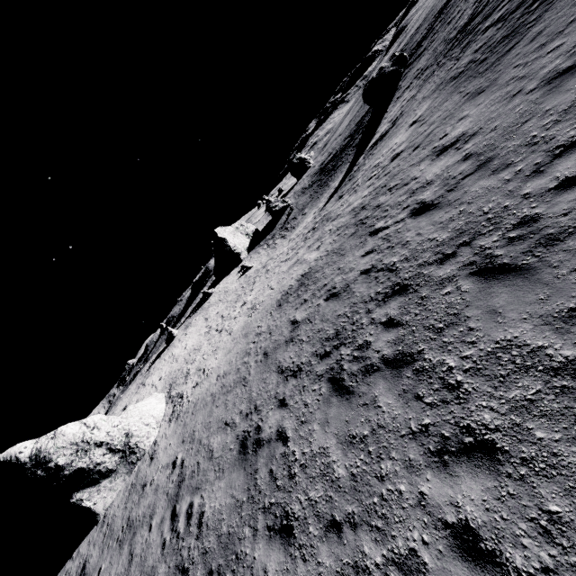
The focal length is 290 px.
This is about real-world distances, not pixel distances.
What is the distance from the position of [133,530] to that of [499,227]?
15971mm

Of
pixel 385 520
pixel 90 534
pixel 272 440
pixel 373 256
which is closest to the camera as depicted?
pixel 385 520

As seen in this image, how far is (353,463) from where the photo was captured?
17.6ft

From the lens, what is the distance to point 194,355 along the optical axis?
25.3 metres

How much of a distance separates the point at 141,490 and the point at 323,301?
12.3 m

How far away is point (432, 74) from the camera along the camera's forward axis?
2017cm

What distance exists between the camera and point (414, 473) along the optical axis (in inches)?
171

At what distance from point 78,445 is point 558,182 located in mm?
21346

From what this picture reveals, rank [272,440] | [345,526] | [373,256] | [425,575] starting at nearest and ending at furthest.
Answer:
1. [425,575]
2. [345,526]
3. [272,440]
4. [373,256]

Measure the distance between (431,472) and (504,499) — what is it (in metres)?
0.95

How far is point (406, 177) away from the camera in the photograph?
11859 millimetres

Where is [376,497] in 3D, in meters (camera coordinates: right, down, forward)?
(1.42, 3.36, 4.62)

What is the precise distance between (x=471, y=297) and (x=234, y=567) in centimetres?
748

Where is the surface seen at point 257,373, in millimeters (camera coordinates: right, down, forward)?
(-1237, 3528, 11820)

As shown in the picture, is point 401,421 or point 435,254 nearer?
point 401,421

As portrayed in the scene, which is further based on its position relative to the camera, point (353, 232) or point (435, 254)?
point (353, 232)

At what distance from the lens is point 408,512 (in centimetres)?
411

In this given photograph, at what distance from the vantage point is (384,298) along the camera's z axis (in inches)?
304

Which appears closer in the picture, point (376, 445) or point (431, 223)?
point (376, 445)

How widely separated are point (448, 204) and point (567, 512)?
6910 mm

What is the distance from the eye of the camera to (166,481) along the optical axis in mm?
12070

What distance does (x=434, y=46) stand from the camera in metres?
25.7

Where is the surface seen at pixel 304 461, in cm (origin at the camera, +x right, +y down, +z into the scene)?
(37, 387, 643)
